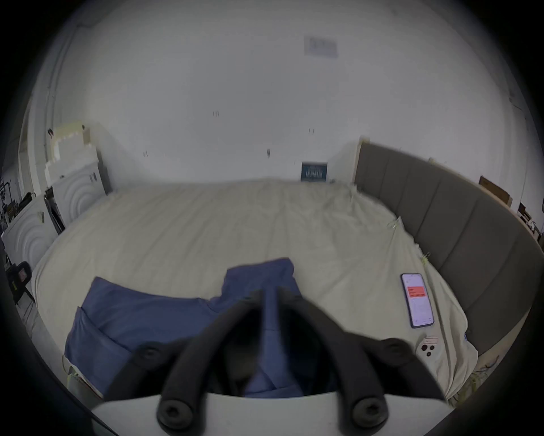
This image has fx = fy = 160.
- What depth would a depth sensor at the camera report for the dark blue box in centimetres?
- 103.8 cm
